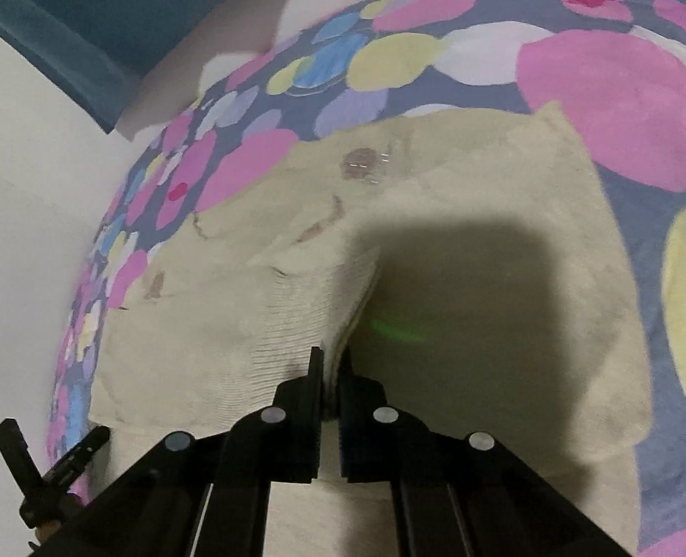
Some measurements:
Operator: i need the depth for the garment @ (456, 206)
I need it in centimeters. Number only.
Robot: 13.0
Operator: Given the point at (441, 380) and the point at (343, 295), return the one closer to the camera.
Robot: point at (441, 380)
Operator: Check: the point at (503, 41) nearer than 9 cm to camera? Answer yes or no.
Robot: No
